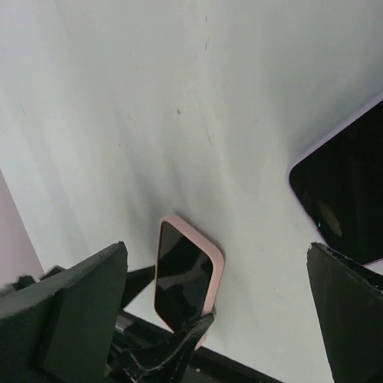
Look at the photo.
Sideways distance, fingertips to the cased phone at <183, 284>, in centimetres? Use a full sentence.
Laterally, the cased phone at <183, 284> lies away from the gripper tips by 3.4 centimeters to the left.
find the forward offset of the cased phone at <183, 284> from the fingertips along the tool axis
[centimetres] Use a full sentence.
Counting only the direction the gripper points, the cased phone at <183, 284> is ahead of the jaw tips by 7.6 centimeters.
